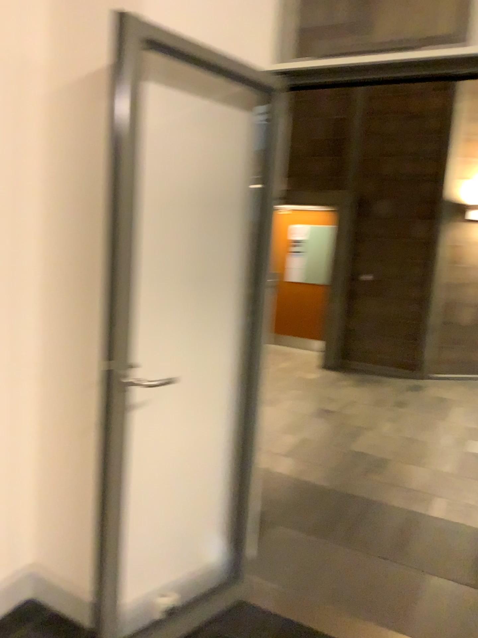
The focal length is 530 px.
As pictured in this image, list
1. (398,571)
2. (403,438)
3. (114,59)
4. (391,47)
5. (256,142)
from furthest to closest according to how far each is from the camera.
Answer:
(403,438)
(398,571)
(256,142)
(391,47)
(114,59)

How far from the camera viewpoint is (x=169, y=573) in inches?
84.3

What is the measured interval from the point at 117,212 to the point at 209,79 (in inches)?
27.3

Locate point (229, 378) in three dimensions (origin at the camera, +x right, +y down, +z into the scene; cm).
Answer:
(-5, 26, 224)

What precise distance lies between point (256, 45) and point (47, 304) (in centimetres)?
129

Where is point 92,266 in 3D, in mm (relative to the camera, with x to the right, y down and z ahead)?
(-537, -183, 1933)

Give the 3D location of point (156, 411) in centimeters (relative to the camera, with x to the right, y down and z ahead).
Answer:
(-31, 35, 199)

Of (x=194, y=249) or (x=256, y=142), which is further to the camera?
(x=256, y=142)

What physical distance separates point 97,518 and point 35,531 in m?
0.56

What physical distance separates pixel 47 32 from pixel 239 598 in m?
2.31

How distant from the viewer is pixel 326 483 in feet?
11.2

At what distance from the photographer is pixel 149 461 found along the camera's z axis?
1.99m

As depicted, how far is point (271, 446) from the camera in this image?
398 cm

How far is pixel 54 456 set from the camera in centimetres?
210

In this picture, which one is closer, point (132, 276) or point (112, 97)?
point (132, 276)

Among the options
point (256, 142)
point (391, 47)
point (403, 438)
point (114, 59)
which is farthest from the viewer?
point (403, 438)

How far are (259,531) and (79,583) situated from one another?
101 centimetres

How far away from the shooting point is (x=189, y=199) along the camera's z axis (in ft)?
6.38

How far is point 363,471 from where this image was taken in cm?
365

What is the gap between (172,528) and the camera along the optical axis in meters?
2.12

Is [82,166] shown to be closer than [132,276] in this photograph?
No

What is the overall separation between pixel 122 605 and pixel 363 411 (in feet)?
11.2

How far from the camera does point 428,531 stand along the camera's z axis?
2912mm
